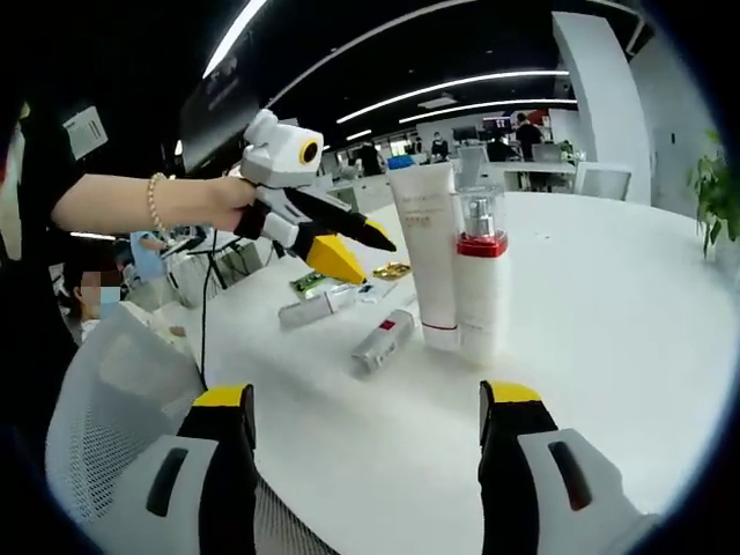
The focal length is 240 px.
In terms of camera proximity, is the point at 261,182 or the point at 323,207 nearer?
the point at 261,182

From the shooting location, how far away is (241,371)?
0.29m

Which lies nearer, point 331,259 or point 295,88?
point 331,259

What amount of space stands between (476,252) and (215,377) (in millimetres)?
365

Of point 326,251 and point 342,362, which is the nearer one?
point 326,251

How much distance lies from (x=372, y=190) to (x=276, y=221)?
290.6 cm

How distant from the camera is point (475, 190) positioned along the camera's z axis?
16.0cm

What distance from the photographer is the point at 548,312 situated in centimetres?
24.5

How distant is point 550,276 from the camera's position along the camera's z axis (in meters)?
0.30

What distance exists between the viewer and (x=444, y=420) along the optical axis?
0.18 meters

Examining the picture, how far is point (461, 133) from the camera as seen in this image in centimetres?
467.5

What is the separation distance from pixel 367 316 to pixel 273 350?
0.15m

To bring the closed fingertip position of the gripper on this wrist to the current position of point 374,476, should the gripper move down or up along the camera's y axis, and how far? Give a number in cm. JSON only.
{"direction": "down", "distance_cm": 9.8}

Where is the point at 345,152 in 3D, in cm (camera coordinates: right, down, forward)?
(-50.8, -303.5, 531.8)

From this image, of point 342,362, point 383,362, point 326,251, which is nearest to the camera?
point 326,251

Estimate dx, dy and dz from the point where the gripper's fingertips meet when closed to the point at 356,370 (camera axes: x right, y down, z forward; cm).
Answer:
(-2.2, 4.7, 13.1)

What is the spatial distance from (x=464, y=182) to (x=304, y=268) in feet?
6.25

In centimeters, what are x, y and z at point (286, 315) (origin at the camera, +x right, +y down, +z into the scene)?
(-12.5, 5.7, 36.4)

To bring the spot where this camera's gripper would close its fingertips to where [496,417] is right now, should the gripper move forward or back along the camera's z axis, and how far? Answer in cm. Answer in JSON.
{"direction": "back", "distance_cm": 6.1}

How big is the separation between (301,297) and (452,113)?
6.41m

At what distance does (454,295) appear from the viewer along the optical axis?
212mm

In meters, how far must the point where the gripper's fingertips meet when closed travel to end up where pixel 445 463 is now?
0.10

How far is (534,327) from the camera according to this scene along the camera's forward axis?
0.764ft

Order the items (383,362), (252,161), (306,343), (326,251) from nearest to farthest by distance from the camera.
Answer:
1. (326,251)
2. (252,161)
3. (383,362)
4. (306,343)

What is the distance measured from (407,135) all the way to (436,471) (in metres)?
6.31

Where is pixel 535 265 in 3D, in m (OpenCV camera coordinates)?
(0.291, -0.022, 0.348)

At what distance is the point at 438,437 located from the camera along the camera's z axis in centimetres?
16.2
